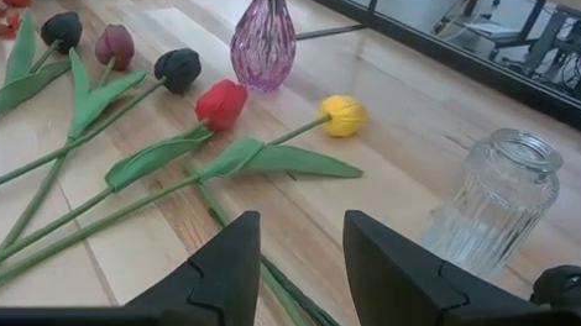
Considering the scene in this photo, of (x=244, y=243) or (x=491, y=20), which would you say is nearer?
(x=244, y=243)

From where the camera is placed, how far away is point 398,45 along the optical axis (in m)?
0.54

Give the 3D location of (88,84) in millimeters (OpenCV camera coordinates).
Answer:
(-164, -64, 314)

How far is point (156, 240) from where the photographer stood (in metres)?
0.22

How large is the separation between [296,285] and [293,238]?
0.03m

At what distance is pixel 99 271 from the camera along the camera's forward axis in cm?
20.1

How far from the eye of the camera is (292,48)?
358 mm

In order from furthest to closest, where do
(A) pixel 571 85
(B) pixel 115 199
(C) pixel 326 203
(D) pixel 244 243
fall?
(A) pixel 571 85 → (C) pixel 326 203 → (B) pixel 115 199 → (D) pixel 244 243

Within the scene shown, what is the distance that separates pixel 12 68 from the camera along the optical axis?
302mm

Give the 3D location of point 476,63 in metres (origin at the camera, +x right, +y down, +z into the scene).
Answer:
(0.219, -0.118, 0.486)

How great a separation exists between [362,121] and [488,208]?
0.470ft

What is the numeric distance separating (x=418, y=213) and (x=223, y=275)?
23.5 cm

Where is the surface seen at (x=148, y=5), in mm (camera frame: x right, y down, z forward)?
(-185, -205, 507)

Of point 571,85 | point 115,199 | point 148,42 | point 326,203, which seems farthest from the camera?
point 571,85

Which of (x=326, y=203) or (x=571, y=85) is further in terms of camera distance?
(x=571, y=85)

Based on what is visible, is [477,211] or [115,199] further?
[115,199]

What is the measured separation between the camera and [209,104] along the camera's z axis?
296 millimetres

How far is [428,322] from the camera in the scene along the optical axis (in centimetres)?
6.4

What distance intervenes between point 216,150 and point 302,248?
103 millimetres

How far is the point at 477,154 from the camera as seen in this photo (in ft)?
0.71

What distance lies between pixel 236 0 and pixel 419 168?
15.65 inches

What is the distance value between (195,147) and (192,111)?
0.06 metres

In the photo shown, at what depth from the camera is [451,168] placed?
0.33 metres
